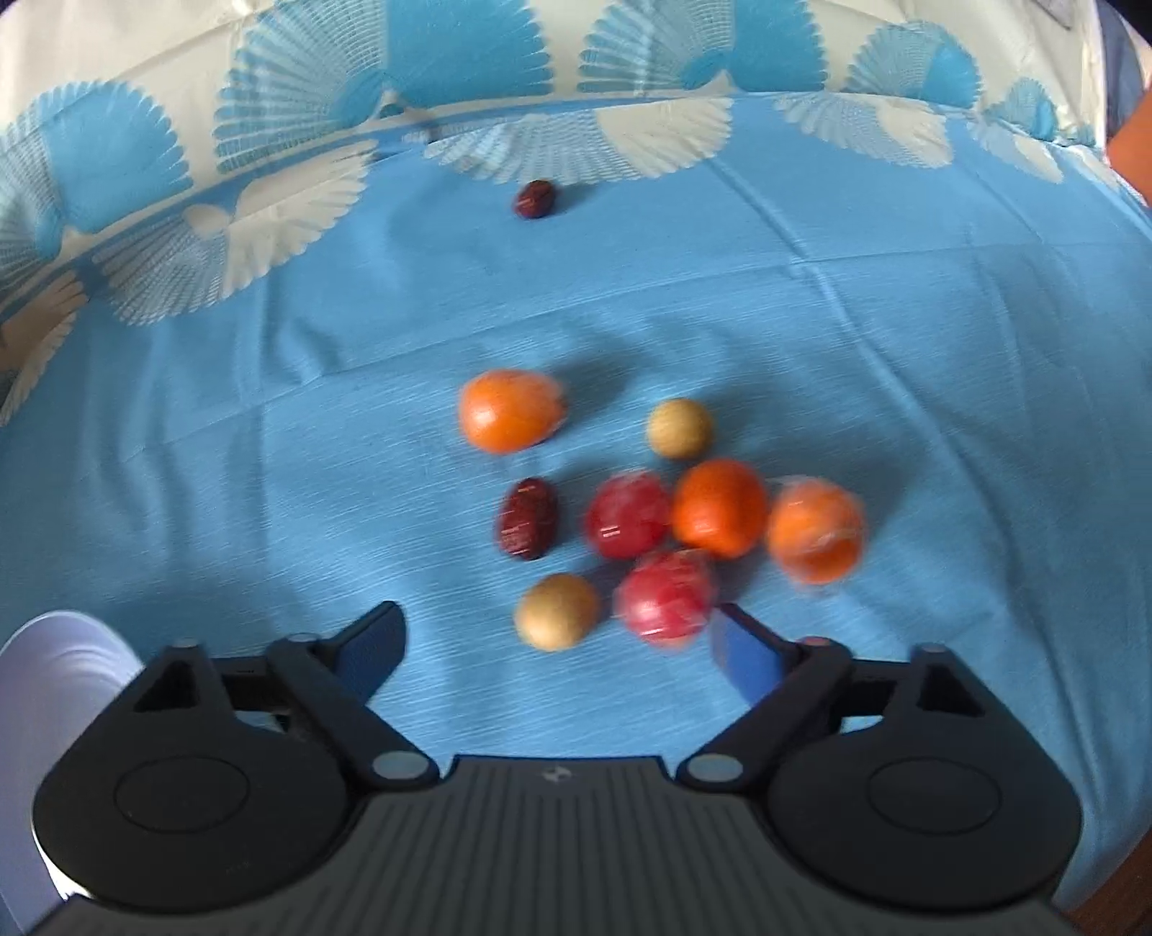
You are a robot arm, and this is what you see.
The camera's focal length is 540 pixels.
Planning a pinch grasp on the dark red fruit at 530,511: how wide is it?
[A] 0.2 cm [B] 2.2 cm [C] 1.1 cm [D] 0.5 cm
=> [B]
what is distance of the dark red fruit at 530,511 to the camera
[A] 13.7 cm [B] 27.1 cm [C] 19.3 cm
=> [C]
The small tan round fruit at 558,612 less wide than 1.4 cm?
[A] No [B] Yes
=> [A]
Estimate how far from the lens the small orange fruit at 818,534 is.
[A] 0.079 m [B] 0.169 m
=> [B]
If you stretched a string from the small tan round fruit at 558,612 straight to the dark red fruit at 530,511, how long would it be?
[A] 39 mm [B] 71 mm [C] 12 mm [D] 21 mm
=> [A]
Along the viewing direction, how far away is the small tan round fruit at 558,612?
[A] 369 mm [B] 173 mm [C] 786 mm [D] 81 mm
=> [B]
